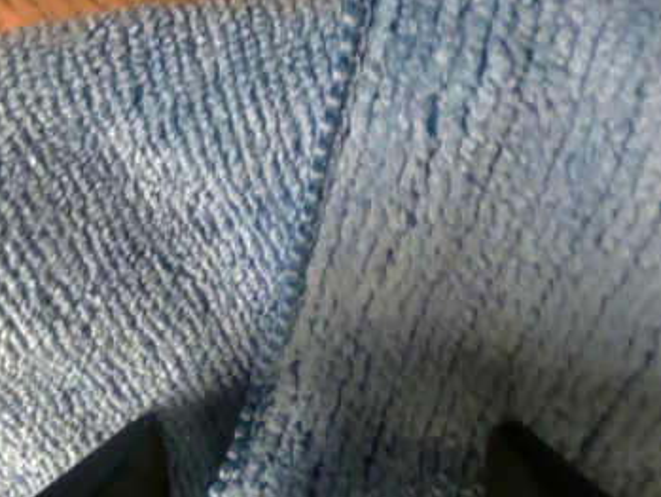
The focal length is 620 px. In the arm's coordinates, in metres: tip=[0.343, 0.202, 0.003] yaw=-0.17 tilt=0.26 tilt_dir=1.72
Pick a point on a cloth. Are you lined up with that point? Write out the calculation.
Cloth: at (442, 190)
Spot straight below the gripper: (318, 469)
Offset right in the image ≈ 0.017 m
Offset up in the image ≈ 0.043 m
Image right, in the arm's axes = (cos(yaw), sin(yaw)) = (cos(-0.17), sin(-0.17)) = (0.986, -0.169)
Image up, in the arm's axes = (-sin(yaw), cos(yaw)) = (0.169, 0.986)
Move = offset right * image right + offset up * image up = 0.017 * (0.986, -0.169) + 0.043 * (0.169, 0.986) = (0.024, 0.040) m
Target = tip + move = (0.343, 0.202) + (0.024, 0.040) = (0.367, 0.242) m
Distance to move = sqrt(0.024^2 + 0.040^2) = 0.047 m
Lined up (within 0.02 m)? 0.047 >= 0.02, so no
